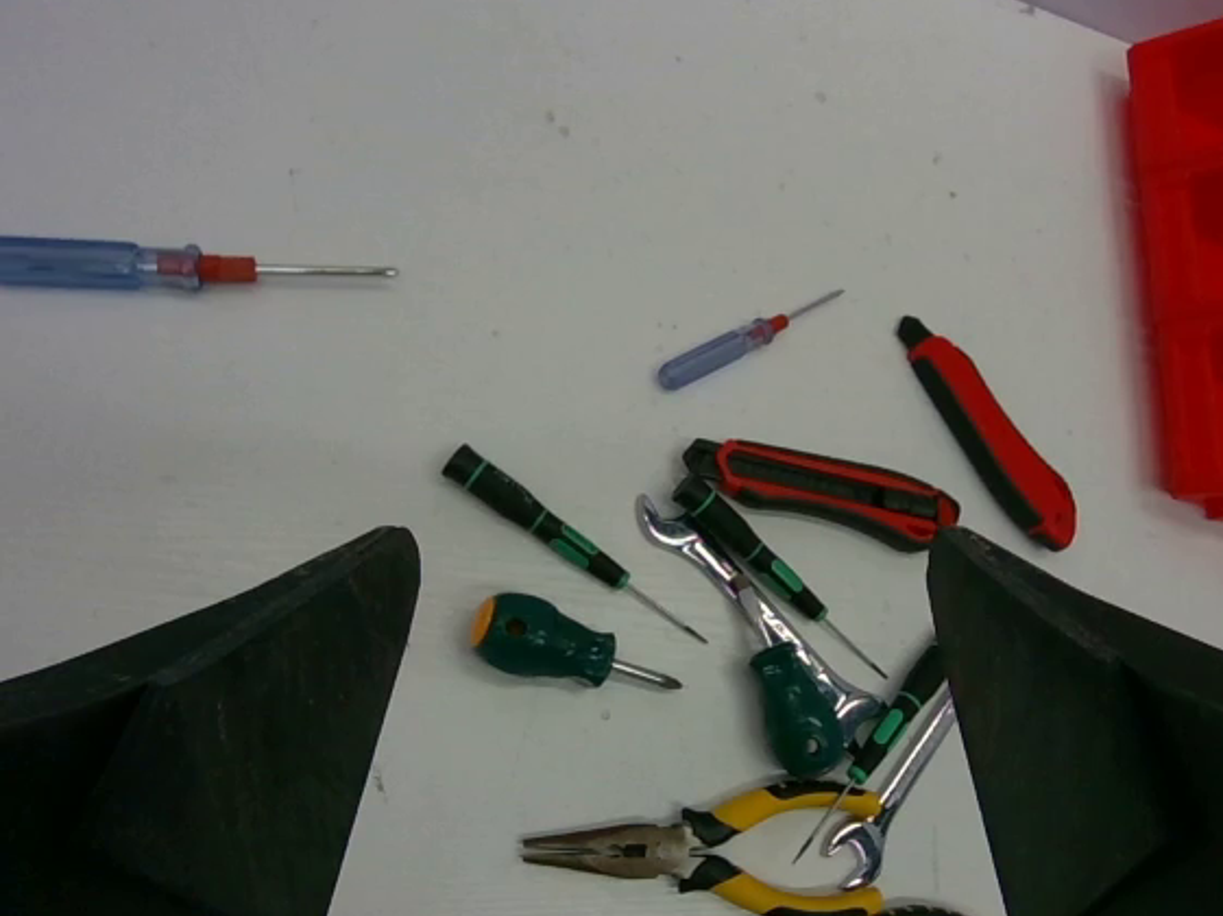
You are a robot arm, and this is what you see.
- Does the red-and-black utility knife near (1025, 483) come after or before the image centre in a left-to-right scan?
- After
- If a vertical crop line were drawn between the red-and-black utility knife near (1025, 483) and the thin blue screwdriver near (737, 341), which side, left or right, should you keep to retain the red-and-black utility knife near (1025, 483)?
- Right
- Suppose the yellow pliers near (622, 851) stays put and the wrench near (855, 705) gets nudged toward it. Seen from the camera, does the wrench near (855, 705) slide left or right?
- Left
- A tray lid slides in from the camera's right side. Which is hidden last: the wrench near (855, 705) or the yellow pliers near (622, 851)?
- The yellow pliers
